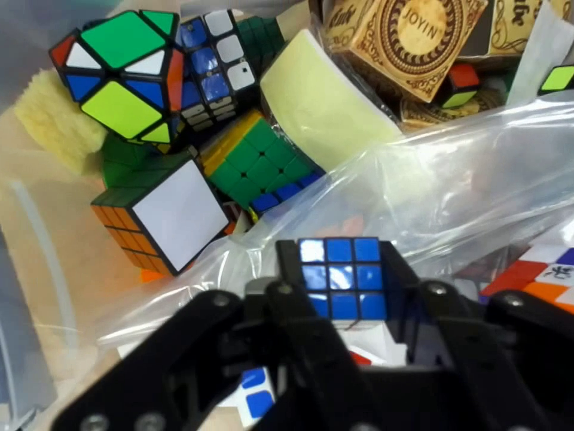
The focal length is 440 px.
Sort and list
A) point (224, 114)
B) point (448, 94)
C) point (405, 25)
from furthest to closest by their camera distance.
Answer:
point (224, 114)
point (448, 94)
point (405, 25)

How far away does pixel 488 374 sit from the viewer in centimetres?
8.7

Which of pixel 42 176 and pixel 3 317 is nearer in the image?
pixel 3 317

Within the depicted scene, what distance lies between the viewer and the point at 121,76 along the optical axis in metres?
0.23

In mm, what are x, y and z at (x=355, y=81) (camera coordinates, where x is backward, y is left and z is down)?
(-241, -37, -73)

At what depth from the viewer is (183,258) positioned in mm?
265

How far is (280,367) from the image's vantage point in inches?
4.27

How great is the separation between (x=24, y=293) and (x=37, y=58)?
0.14m

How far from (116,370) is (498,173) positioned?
0.24 metres

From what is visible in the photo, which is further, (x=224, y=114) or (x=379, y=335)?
(x=224, y=114)

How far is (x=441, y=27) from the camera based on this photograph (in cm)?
23.2

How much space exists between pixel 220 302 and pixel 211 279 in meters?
0.13

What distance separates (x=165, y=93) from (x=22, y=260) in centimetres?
11.1

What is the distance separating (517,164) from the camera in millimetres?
256

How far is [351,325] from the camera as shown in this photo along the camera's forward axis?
0.15m

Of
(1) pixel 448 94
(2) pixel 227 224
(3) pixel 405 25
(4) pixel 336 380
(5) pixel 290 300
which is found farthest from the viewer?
(2) pixel 227 224

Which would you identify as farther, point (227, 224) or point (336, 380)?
point (227, 224)

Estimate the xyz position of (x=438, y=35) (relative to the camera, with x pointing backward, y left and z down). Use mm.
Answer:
(-233, -78, -93)

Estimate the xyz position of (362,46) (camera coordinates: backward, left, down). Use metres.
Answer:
(-0.223, -0.037, -0.084)

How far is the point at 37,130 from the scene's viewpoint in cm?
25.1

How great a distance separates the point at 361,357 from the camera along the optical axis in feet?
0.88

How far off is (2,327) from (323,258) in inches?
5.06

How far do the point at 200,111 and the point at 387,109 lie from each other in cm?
12.6
